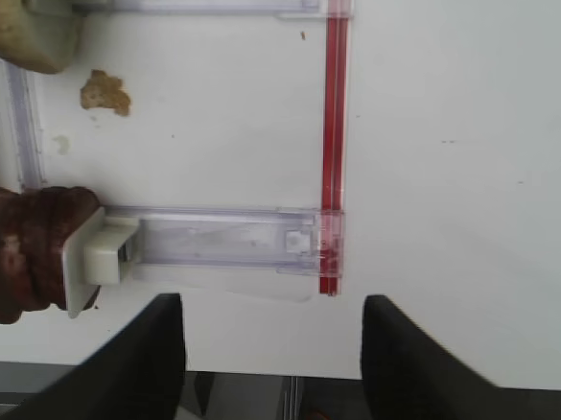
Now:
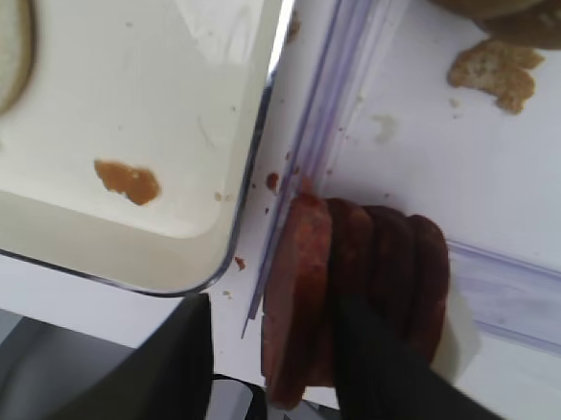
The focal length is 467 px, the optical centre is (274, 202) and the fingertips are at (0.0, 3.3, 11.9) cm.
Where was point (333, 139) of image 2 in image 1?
[37, 160]
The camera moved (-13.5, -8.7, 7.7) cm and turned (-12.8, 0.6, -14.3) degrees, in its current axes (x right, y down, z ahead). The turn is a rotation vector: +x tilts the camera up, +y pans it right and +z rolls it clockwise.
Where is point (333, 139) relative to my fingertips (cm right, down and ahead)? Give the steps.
In image 1: (37, 160)
Lens distortion: small
Corrected for the turn = (37, 160) rotated by (12.8, -0.6, 14.3) degrees = (48, -12)
Disparity in x = 48 − 333 = -285 px
Pixels from centre = 48 − 274 = -226 px
Depth = (focal length × move right − pixels from centre × move ahead) ÷ disparity = (467 × (-13.5) − (-226) × 7.7) ÷ (-285) = (-6304.5 − (-1740.2)) ÷ (-285) = -4564.3 ÷ (-285) = 16.0 cm
Right of the camera = (x − centre x) × depth ÷ focal length = (333 − 274) × 16.0 ÷ 467 = 2.0 cm
Down from the camera = (y − centre y) × depth ÷ focal length = (139 − 202) × 16.0 ÷ 467 = -2.2 cm
Offset = (right, down, depth) − fingertips = (2.0, -2.2, 16.0) − (0.0, 3.3, 11.9) = (2.0, -5.5, 4.1) cm
Would closing now pinch that exact spot? no
